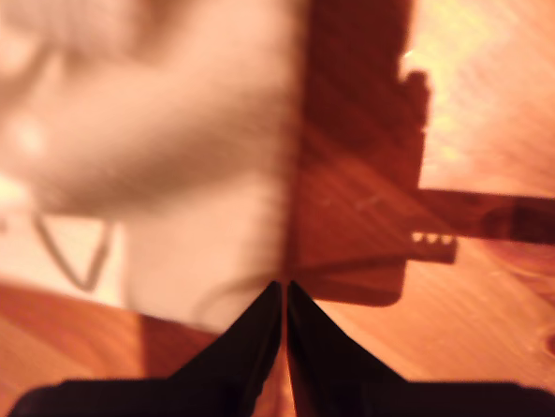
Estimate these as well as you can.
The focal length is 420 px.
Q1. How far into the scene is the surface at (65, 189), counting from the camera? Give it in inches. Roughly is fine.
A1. Maybe 5 in.

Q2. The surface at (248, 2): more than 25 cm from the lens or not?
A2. no

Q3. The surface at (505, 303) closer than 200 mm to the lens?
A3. yes

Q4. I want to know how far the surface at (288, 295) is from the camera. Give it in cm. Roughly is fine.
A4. Close to 12 cm.

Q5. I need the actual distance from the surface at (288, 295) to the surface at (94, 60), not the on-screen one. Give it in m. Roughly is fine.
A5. It's about 0.08 m.

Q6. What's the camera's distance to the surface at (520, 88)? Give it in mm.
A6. Close to 105 mm.

